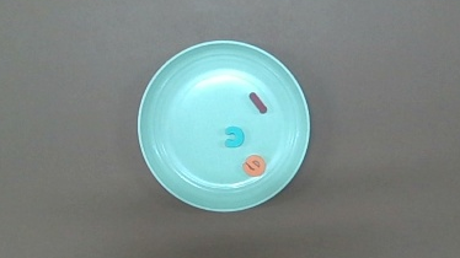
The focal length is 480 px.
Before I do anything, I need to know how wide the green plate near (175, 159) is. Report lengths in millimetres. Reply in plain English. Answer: About 198 millimetres across.
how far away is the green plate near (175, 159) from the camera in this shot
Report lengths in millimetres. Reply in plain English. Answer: The camera is 568 millimetres from the green plate near (175, 159).
